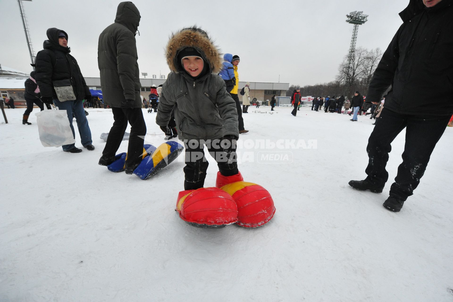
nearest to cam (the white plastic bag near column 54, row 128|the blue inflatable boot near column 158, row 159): The blue inflatable boot
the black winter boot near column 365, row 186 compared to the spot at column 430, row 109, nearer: The spot at column 430, row 109
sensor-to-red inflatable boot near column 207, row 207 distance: 1.29 m
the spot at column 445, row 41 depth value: 1.47 m
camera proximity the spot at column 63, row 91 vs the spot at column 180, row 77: The spot at column 180, row 77
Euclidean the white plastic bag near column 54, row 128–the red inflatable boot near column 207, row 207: 2.35 m
